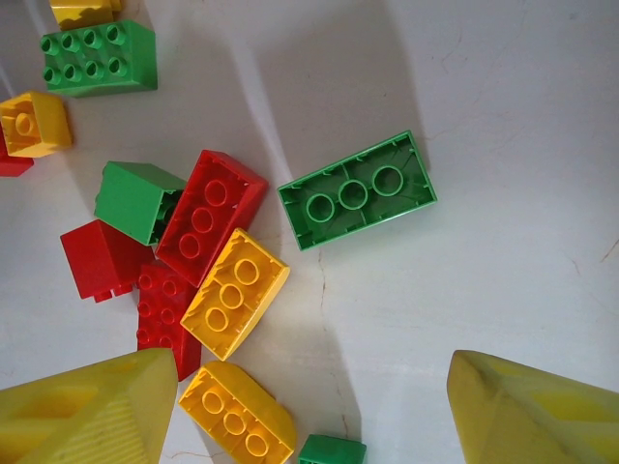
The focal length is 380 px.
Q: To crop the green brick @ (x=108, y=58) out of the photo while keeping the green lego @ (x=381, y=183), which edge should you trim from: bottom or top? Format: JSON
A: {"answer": "top"}
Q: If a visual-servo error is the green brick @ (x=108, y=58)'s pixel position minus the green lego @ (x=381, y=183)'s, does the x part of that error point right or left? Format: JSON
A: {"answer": "left"}
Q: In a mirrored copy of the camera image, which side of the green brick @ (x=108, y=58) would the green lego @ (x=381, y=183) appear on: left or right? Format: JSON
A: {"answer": "left"}
